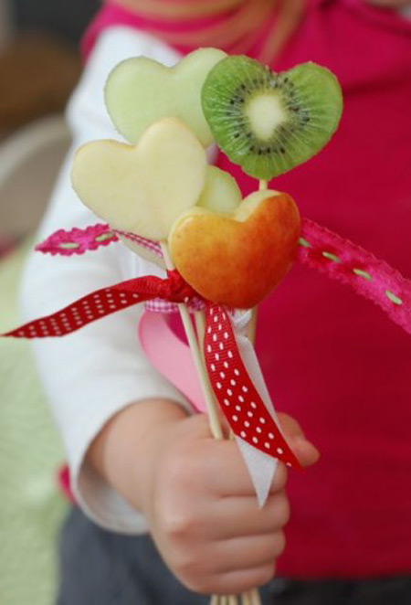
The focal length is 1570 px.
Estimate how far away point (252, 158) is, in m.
0.53
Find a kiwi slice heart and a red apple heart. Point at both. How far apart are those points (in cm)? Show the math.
Kiwi slice heart: at (271, 112), depth: about 52.0 cm
Red apple heart: at (237, 249), depth: about 52.1 cm
Gap in the image plane: about 4.6 cm
Depth gap = 52.1 - 52.0 = 0.1 cm
Total distance = sqrt(gap in the image plane^2 + depth gap^2) = sqrt(4.6^2 + 0.1^2) = 4.6 cm
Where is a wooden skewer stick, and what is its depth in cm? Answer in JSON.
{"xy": [197, 357], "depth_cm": 57.8}
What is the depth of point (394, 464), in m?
0.71
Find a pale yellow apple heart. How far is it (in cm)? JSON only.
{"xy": [142, 178], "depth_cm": 53.1}
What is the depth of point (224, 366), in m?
0.55
